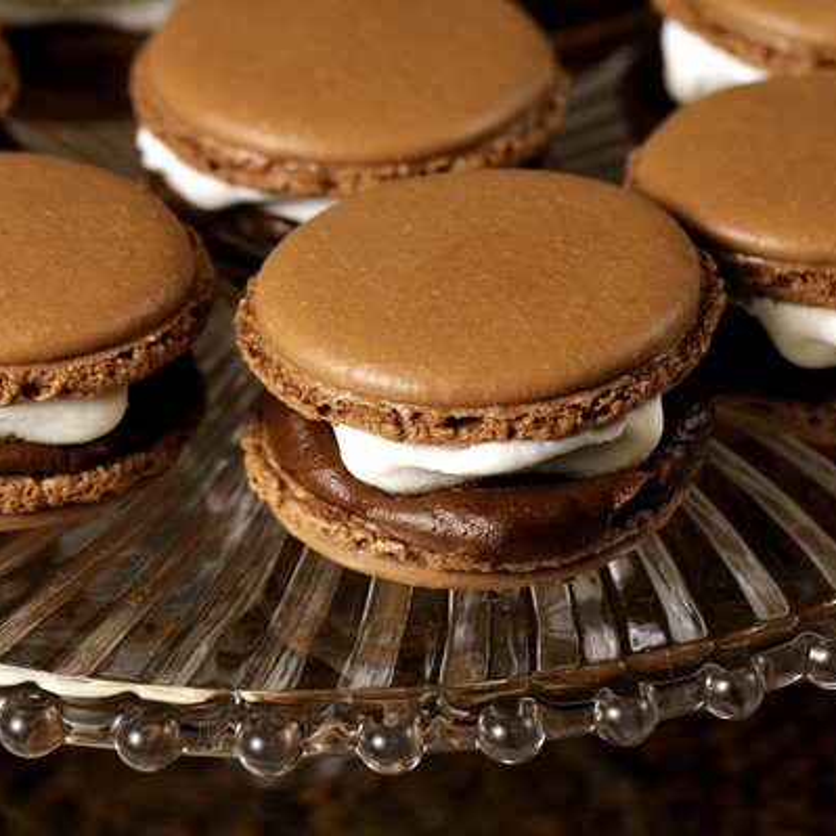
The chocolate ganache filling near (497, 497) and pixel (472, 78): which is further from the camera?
Pixel (472, 78).

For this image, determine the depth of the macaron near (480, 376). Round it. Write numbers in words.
Eleven inches.

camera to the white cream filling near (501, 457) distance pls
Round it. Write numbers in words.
Twelve inches.

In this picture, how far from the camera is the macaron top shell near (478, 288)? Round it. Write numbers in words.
Twelve inches.

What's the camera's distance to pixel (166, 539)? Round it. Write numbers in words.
Twelve inches.

